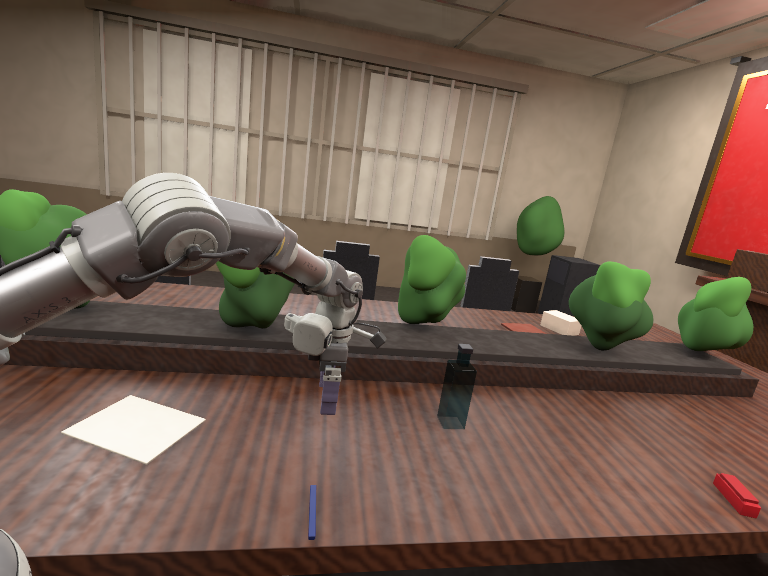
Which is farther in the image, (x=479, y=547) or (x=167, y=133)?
(x=167, y=133)

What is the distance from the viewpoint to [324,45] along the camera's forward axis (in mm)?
4896

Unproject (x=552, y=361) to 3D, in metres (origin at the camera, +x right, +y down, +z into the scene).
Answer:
(0.671, 0.293, 1.616)

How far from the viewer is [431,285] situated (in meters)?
1.560

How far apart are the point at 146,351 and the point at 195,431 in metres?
0.401

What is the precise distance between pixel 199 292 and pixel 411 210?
12.737 ft

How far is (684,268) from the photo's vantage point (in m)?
4.655

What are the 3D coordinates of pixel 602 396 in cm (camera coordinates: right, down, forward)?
(86.7, 43.0, 161.1)

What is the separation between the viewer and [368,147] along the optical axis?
535.4 cm

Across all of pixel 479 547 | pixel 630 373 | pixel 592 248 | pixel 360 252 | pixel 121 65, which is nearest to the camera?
pixel 479 547

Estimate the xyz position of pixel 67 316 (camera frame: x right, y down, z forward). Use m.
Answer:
(-1.071, 0.096, 1.374)

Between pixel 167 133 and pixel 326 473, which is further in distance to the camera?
pixel 167 133

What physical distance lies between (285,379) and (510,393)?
83.0 cm

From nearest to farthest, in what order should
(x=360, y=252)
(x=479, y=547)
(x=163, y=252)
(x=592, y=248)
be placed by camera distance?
1. (x=163, y=252)
2. (x=479, y=547)
3. (x=360, y=252)
4. (x=592, y=248)

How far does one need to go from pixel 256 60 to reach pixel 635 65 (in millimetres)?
4641

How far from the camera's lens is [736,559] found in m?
1.896

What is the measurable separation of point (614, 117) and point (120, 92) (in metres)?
6.524

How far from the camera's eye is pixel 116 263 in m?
0.417

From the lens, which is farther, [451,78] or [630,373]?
[451,78]

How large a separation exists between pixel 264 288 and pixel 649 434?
1.378 meters

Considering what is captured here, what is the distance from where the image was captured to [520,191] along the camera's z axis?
5.927 meters

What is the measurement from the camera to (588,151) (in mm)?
5928

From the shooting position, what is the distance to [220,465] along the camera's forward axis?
38.13 inches
